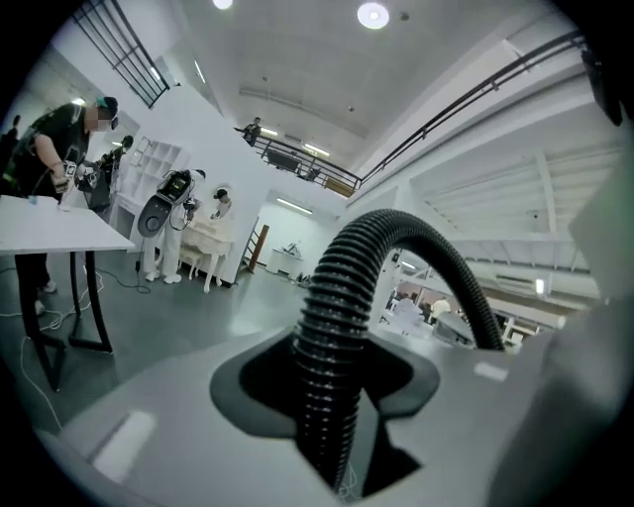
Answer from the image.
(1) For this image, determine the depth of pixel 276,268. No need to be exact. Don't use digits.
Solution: Four hundred sixty-nine centimetres.
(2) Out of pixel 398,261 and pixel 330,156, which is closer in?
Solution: Pixel 398,261.
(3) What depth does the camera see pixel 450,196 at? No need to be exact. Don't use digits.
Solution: One hundred eighty-four centimetres.
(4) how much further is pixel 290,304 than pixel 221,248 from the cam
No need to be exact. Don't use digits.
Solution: Eighty-seven centimetres.
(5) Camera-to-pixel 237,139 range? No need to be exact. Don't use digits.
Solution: Two hundred eight centimetres.
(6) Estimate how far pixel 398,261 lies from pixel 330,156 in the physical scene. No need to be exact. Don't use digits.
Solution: Six hundred ninety-nine centimetres.
